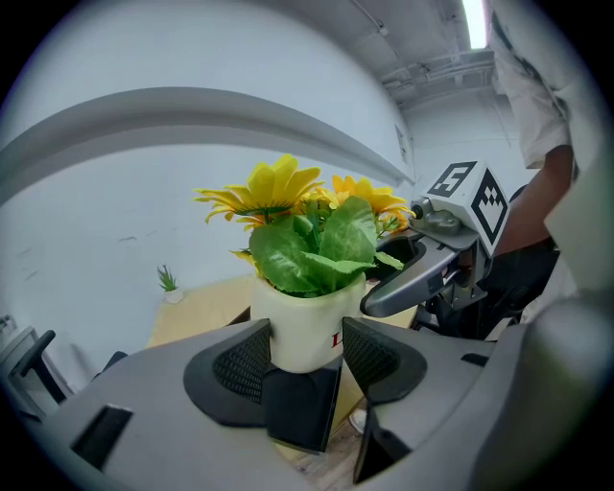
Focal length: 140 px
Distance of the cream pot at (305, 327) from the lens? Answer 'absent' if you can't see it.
Close to 8.8 centimeters.
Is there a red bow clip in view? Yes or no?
No.
